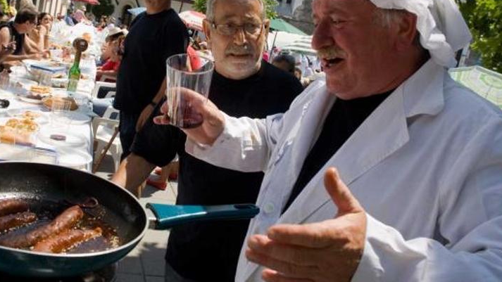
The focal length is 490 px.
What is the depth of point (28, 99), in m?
4.211
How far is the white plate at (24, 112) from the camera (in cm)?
363.0
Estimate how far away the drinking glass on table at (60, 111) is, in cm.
371.3
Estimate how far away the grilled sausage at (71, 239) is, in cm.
120.8
